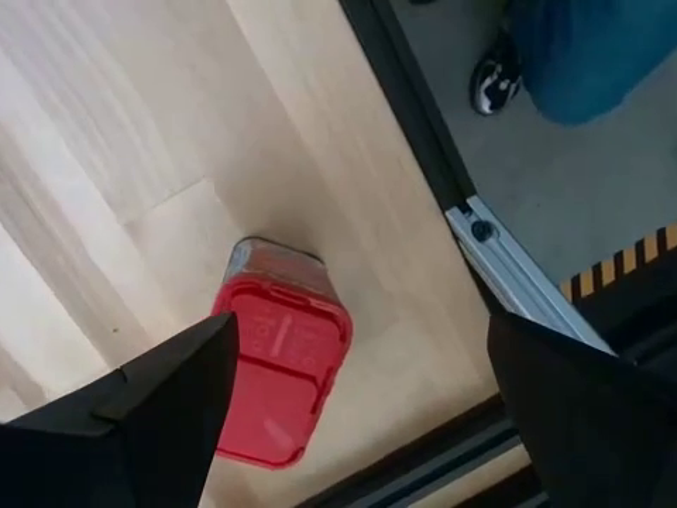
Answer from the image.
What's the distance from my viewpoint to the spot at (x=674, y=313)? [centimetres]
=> 26.1 centimetres
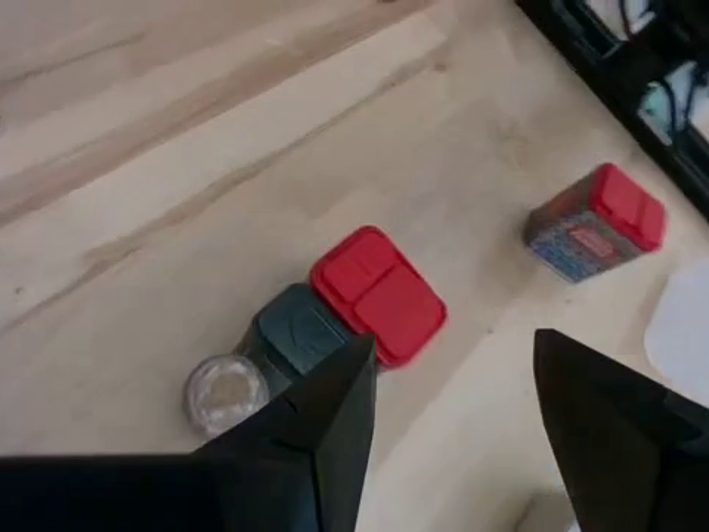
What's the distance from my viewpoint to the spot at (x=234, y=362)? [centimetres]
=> 22.1 centimetres
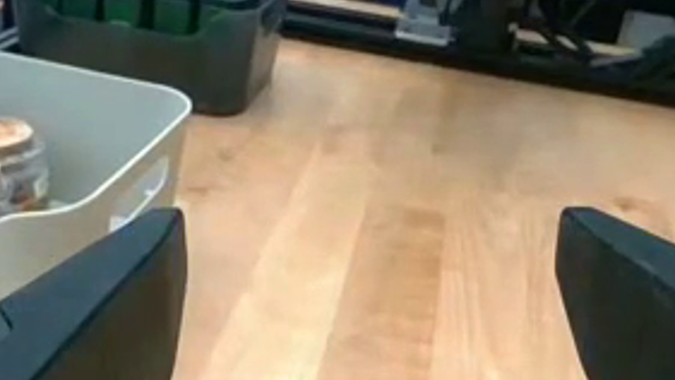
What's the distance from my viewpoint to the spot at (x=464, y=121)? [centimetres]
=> 61.7 centimetres
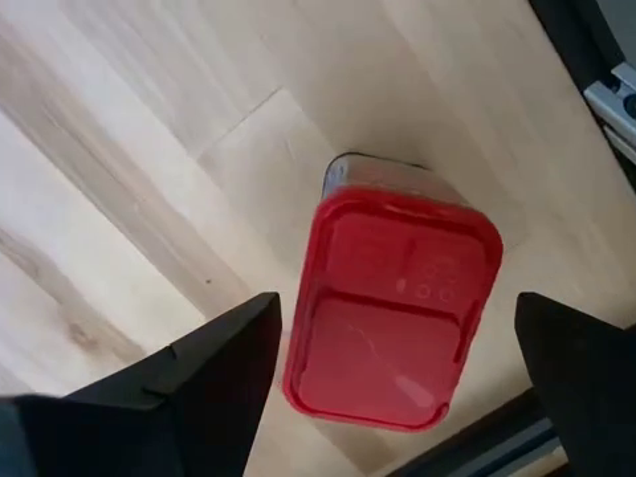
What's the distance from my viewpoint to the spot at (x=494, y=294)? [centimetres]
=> 18.9 centimetres
